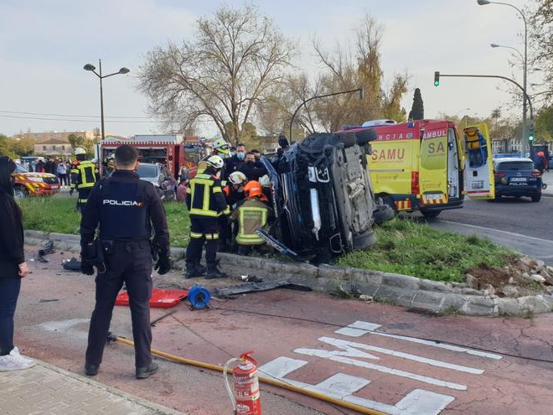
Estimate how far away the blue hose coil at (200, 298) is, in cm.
634.4
